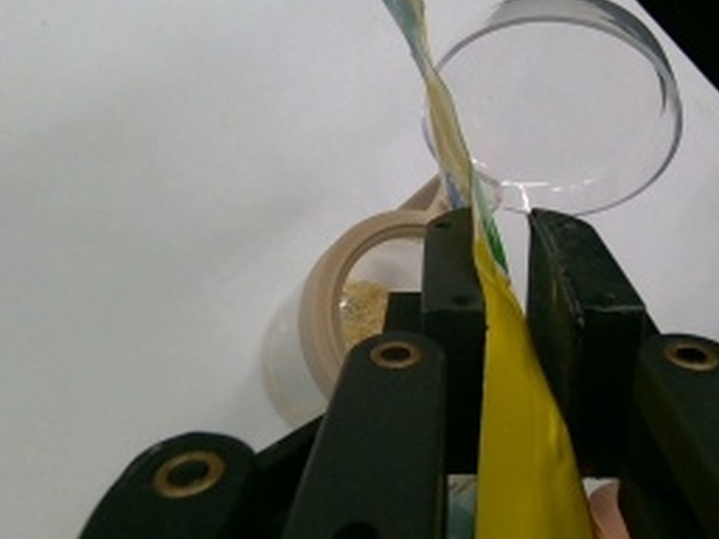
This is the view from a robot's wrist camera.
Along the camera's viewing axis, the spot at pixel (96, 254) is 10.8 in out.
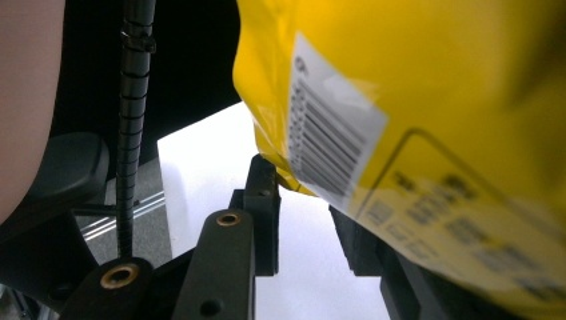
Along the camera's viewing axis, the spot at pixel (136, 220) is 45.2 in out.
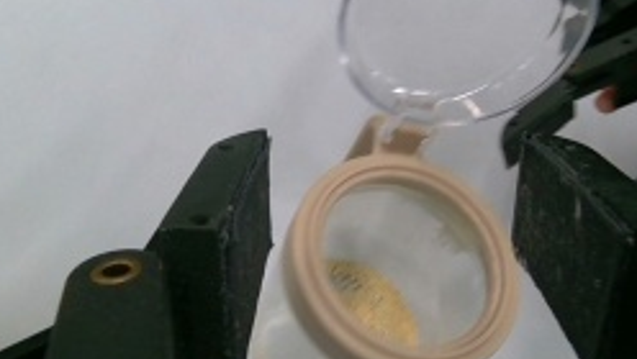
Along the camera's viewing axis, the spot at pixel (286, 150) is 12.1 in out.
